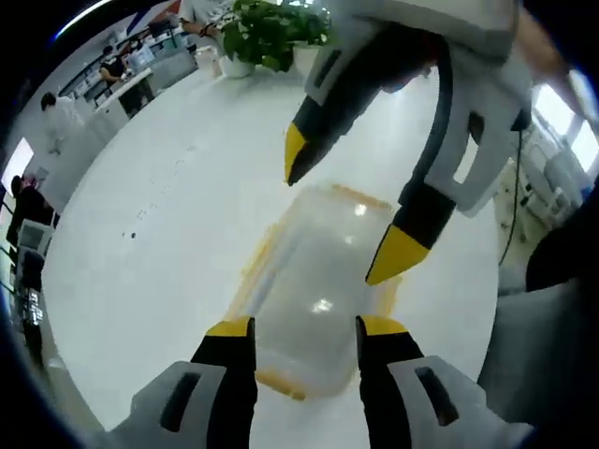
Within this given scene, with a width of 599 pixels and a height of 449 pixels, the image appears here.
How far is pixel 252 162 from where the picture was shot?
301 mm

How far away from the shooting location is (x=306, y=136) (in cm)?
11.8

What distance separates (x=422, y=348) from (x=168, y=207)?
1.362 feet

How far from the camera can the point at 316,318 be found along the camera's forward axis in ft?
0.643

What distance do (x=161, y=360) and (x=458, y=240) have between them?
45.0cm

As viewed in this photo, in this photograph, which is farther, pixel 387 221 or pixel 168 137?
pixel 168 137

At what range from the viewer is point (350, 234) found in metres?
0.240

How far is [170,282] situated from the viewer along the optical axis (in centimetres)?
21.2

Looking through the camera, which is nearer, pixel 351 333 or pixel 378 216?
pixel 351 333

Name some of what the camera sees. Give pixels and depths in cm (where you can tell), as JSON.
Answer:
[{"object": "cable", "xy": [514, 220]}, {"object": "clear plastic container", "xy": [319, 275]}, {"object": "white table", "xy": [159, 253], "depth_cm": 23.1}]

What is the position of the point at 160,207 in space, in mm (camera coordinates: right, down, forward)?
(-244, -29, 268)

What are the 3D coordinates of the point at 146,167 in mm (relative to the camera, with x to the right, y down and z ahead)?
(-352, -126, 321)

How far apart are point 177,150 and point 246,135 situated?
16.0 cm

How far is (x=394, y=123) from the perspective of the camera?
0.352m

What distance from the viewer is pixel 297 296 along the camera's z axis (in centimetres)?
20.8

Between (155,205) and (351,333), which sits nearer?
(351,333)

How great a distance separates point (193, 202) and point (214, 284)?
13.6cm

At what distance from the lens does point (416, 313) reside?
19.1 cm
